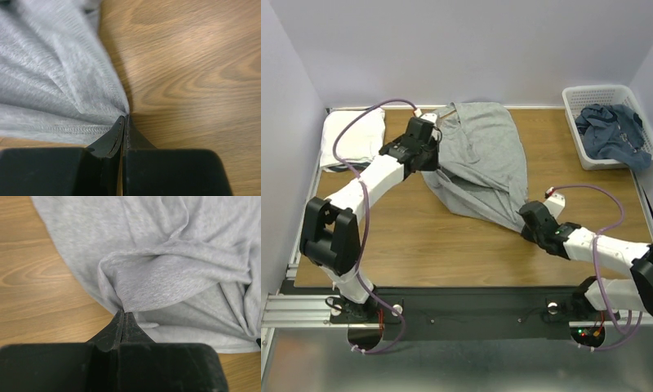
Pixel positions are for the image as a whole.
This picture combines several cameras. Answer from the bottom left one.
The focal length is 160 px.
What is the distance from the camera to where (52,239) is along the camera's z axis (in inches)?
9.58

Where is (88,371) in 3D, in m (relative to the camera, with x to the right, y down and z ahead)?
(-0.010, 0.017, 0.036)

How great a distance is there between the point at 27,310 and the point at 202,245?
304 millimetres

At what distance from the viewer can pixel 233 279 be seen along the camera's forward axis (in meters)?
0.273

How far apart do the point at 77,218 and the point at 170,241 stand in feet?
0.494

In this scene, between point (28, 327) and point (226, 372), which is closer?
point (28, 327)

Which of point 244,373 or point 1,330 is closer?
point 1,330

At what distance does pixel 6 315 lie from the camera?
24.8cm

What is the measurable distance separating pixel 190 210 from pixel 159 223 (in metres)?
0.059

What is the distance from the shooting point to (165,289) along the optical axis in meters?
0.202

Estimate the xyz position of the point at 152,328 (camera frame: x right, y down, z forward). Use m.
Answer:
(0.036, 0.053, 0.269)

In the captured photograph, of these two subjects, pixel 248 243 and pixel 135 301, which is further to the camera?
pixel 248 243

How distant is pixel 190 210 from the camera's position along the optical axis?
0.265m

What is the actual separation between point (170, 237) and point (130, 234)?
0.217ft

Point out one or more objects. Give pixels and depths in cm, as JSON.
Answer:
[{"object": "fabric", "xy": [171, 278], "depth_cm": 20.7}]

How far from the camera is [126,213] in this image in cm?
25.2

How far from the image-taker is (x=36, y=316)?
0.848 ft

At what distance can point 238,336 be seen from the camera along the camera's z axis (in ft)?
1.041
